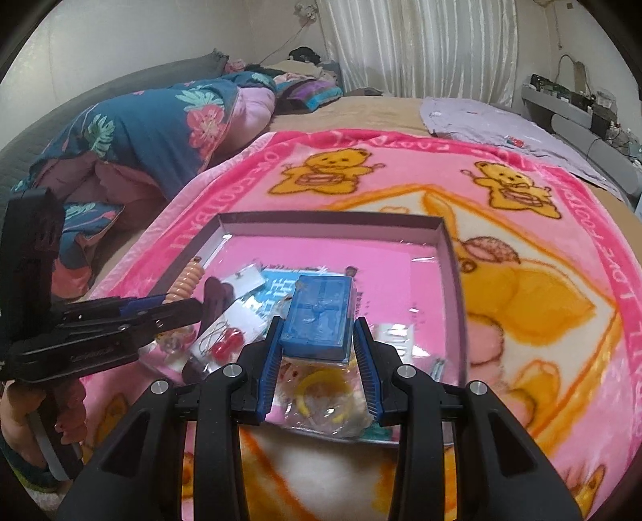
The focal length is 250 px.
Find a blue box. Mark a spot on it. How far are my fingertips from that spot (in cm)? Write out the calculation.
Where the fingertips would meet: pixel (320, 331), depth ≈ 12.9 cm
Blue box: pixel (321, 317), depth ≈ 10.8 cm
Ahead = object depth - fingertip depth = 10.8 - 12.9 = -2.1 cm
Right of the fingertips ≈ 0.0 cm
Down from the fingertips ≈ -1.3 cm
Distance = sqrt(ahead^2 + right^2 + down^2) = sqrt((-2.1)^2 + 0.0^2 + (-1.3)^2) = 2.5 cm
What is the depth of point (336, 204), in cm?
35.9
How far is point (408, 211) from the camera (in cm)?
32.3
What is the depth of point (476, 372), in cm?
15.8
